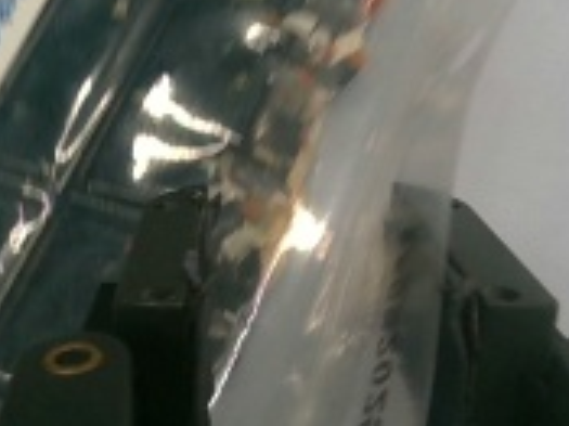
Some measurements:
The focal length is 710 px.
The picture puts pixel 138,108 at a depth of 13 cm.
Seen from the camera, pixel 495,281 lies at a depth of 8 cm.
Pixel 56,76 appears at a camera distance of 14 cm.
